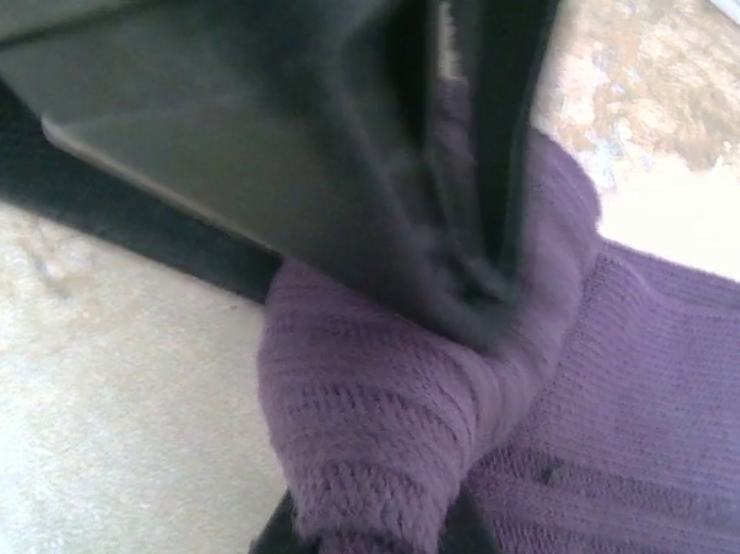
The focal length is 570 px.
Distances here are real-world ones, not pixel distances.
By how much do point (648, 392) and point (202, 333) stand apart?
0.096 metres

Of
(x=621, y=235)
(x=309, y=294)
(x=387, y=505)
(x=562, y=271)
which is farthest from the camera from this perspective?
(x=621, y=235)

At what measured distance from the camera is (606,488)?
0.372 ft

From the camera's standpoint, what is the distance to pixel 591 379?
0.394 feet

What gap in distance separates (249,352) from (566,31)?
0.454 ft

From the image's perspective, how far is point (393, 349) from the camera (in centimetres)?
8.0

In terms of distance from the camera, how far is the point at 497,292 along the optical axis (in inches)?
3.79

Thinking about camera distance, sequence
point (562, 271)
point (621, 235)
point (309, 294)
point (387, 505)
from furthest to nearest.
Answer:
point (621, 235), point (562, 271), point (309, 294), point (387, 505)

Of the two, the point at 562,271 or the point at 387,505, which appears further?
the point at 562,271

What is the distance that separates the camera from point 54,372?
0.099 meters

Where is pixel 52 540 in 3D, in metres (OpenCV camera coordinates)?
(-0.051, 0.042, 0.089)

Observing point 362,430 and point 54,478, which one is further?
point 54,478

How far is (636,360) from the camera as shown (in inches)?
5.01

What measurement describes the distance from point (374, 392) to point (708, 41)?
0.623 ft

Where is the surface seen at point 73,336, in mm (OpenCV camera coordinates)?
(-54, 11, 102)

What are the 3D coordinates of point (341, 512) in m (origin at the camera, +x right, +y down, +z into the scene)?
(-0.003, 0.027, 0.065)

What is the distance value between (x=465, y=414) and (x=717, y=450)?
0.259ft

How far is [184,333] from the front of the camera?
0.108 meters

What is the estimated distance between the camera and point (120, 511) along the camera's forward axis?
0.094m

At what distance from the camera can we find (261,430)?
0.344 feet

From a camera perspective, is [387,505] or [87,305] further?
[87,305]

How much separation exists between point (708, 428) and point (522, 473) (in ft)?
0.165

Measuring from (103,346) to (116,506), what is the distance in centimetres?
2.8
